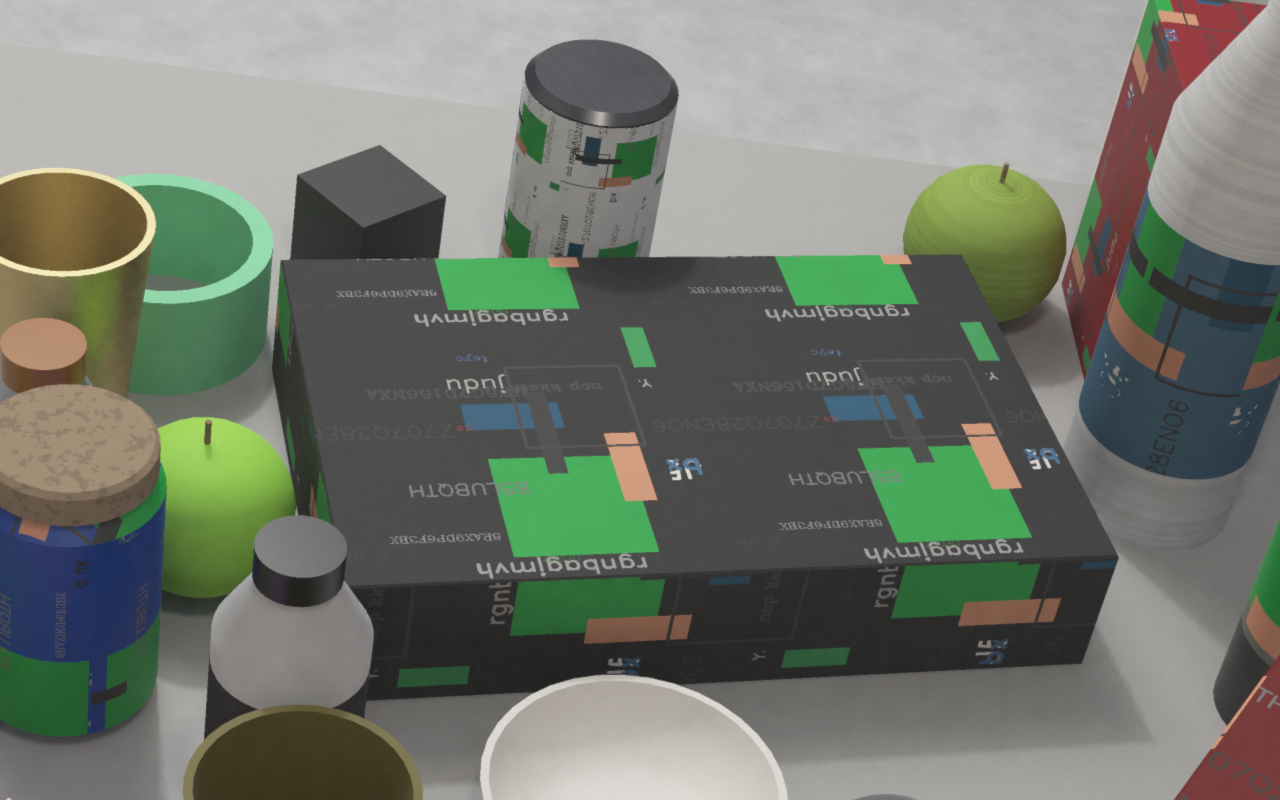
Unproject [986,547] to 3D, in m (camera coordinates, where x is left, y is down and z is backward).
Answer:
(-0.132, 0.056, -1.008)

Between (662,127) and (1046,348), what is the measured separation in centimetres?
22.9

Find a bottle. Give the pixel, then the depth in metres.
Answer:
(290,628), 0.854 metres

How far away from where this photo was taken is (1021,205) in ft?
3.893

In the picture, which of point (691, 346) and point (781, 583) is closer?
point (781, 583)

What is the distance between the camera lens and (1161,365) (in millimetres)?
1063

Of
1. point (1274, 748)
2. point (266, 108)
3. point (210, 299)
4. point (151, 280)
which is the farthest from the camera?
point (266, 108)

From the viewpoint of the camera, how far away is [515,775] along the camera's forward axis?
0.941 metres

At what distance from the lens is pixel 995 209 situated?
1.183m

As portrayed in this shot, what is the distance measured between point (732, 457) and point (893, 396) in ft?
0.279

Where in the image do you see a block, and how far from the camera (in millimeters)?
(366, 210), 1143 millimeters

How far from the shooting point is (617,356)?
1.067 meters

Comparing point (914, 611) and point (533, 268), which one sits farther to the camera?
point (533, 268)

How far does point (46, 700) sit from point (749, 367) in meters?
0.318

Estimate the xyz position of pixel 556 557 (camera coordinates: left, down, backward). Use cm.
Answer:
(3.1, 5.8, -96.7)

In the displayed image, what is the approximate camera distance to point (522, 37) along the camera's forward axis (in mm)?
2564

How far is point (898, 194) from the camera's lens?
1302 mm

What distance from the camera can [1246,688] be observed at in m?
1.022

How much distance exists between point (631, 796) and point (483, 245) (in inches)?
13.59
